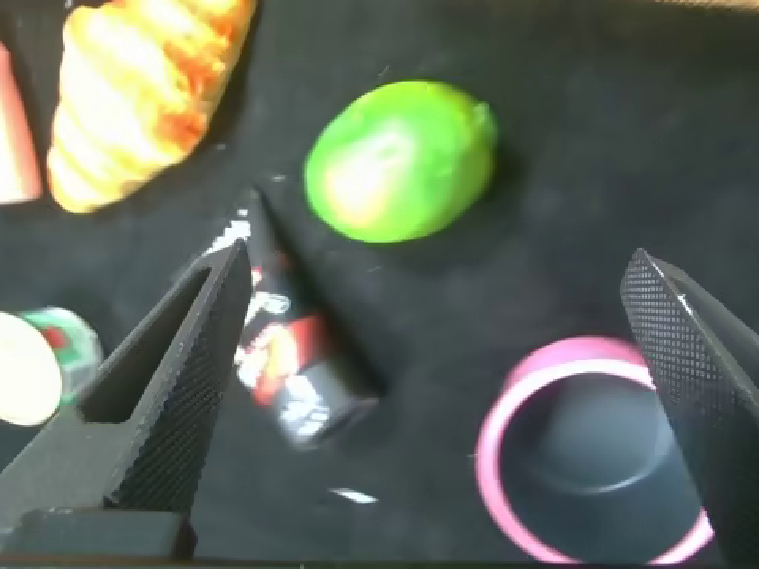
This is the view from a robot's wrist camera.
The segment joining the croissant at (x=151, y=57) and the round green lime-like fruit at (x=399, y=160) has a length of 13.6 centimeters.
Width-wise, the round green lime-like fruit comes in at 7.5 centimeters.
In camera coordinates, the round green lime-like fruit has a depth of 18.9 centimeters.
